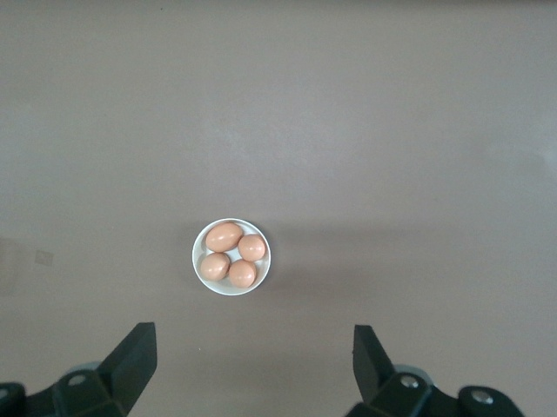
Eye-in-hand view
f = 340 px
<question>In this image, how far are the gripper's fingertips from the orange-brown egg at column 252, row 243?</question>
<answer>13.5 in</answer>
<question>what's the forward distance to the bowl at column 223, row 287 from the fingertips along the gripper's axis</question>
<answer>13.6 in</answer>
<question>lateral offset of the bowl from the end effector's fingertips.</question>
<answer>2.9 in to the left</answer>
